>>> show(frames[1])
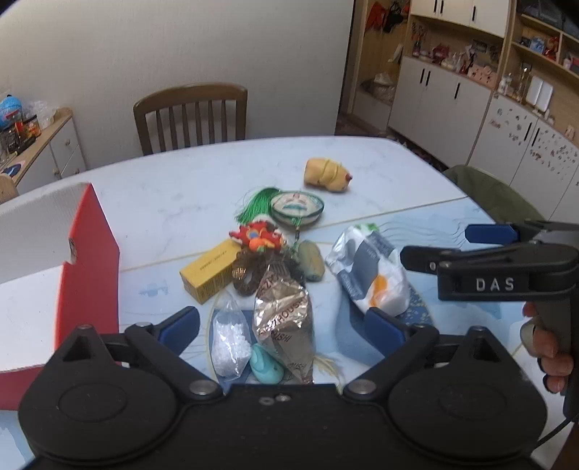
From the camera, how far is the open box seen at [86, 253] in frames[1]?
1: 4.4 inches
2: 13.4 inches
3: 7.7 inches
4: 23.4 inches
3: 7.7 inches

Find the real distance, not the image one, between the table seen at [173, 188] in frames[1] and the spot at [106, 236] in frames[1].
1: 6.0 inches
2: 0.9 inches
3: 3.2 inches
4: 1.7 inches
1: 6.0 inches

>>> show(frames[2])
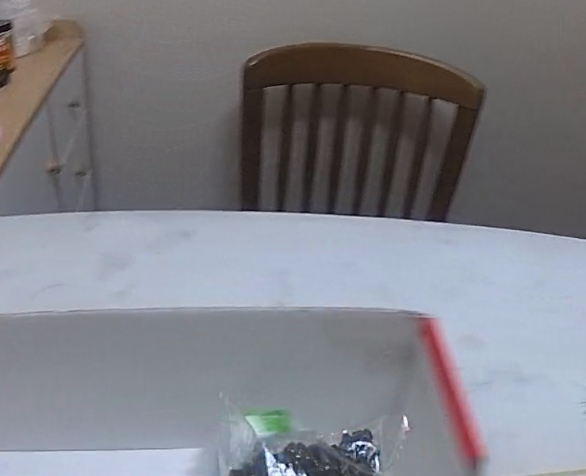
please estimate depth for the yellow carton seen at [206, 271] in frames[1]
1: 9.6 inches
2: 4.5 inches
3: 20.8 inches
1: 9.6 inches

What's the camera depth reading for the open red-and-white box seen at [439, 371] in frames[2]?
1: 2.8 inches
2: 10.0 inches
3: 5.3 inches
2: 10.0 inches

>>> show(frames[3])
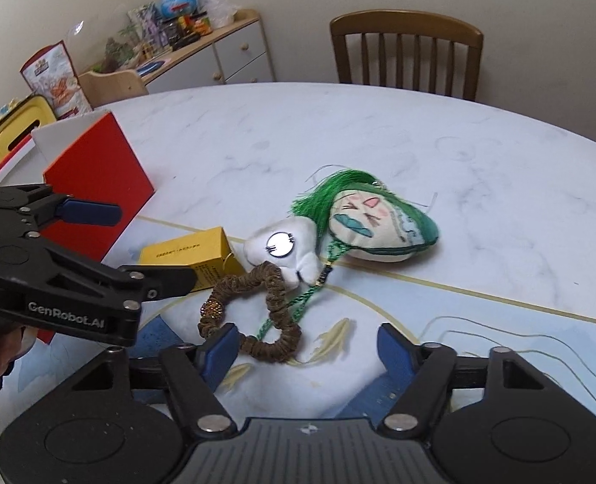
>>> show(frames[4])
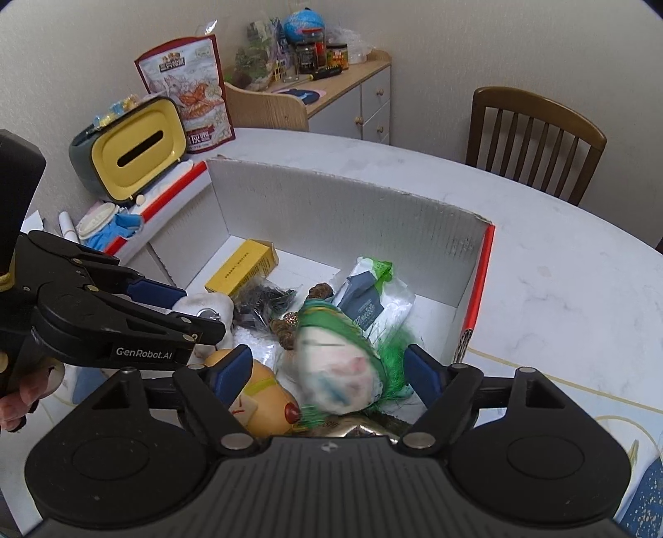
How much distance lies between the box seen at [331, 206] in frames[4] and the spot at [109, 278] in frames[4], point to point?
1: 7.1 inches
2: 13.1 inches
1: 7.1 inches

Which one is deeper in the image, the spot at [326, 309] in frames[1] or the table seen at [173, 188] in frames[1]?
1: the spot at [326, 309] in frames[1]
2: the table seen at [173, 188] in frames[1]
2: the table seen at [173, 188] in frames[1]

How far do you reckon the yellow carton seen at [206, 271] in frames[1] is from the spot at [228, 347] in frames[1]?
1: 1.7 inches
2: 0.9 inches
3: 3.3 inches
3: 3.3 inches

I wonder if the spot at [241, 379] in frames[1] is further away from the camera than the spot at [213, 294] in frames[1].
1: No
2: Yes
1: No

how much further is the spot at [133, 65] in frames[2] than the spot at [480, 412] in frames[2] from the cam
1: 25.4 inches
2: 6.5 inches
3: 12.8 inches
1: 25.4 inches

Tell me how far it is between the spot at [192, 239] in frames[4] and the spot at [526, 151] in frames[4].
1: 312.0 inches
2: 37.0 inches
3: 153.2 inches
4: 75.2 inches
2: 37.0 inches

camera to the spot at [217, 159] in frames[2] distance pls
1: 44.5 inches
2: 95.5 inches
1: 44.5 inches

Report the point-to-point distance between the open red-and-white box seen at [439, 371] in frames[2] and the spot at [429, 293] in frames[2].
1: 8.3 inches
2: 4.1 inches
1: 8.3 inches

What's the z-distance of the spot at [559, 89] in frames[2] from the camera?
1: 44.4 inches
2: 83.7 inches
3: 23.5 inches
1: 44.4 inches

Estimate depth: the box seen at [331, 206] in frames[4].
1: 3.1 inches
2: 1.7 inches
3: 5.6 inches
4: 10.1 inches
4: 10.1 inches

